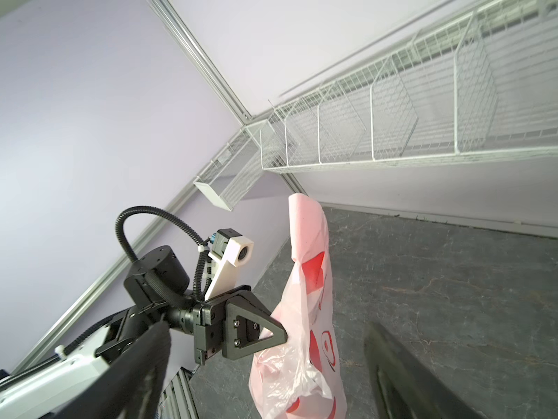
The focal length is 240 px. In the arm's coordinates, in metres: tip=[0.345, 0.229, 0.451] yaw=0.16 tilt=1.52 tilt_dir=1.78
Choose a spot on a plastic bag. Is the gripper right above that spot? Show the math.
Plastic bag: pixel (296, 387)
Where the gripper would land: below the picture
Error right in the picture ~ -0.080 m
Error up in the picture ~ 0.055 m
Picture right, in the arm's axes = (cos(yaw), sin(yaw)) = (cos(0.16), sin(0.16)) = (0.987, 0.159)
Picture up, in the arm's axes = (-sin(yaw), cos(yaw)) = (-0.159, 0.987)
Move = error right * picture right + error up * picture up = -0.080 * (0.987, 0.159) + 0.055 * (-0.159, 0.987) = (-0.088, 0.042) m
Target = tip + move = (0.345, 0.229) + (-0.088, 0.042) = (0.257, 0.271) m
Length of the move = sqrt((-0.088)**2 + 0.042**2) = 0.098 m
Lined up (within 0.02 m)? 0.098 >= 0.02, so no
